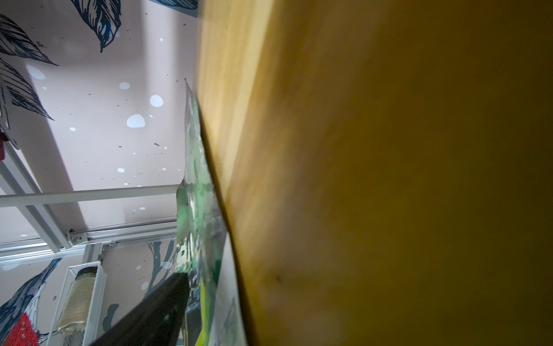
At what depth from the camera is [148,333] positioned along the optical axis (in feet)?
0.229

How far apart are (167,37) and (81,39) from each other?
0.117 m

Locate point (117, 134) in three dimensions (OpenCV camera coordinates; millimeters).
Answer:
(-329, -70, 397)

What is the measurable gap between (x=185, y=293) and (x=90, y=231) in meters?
0.634

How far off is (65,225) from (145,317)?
60.7 cm

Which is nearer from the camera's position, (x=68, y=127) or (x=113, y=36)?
(x=113, y=36)

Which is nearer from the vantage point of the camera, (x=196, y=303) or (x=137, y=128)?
(x=196, y=303)

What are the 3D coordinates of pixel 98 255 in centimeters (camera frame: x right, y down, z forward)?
(-46.2, 20.2, 50.1)

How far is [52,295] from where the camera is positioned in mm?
451

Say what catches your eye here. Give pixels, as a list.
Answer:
- seed bag (197,210)

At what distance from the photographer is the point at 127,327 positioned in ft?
0.204

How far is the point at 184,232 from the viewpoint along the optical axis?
0.154m

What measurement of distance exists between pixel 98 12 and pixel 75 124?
19.5cm

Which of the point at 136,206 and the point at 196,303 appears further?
the point at 136,206

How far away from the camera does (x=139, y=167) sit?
46.6 cm

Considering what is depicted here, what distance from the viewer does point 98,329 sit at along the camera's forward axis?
44.3 centimetres

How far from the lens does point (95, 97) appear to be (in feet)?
1.123

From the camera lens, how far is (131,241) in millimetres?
567
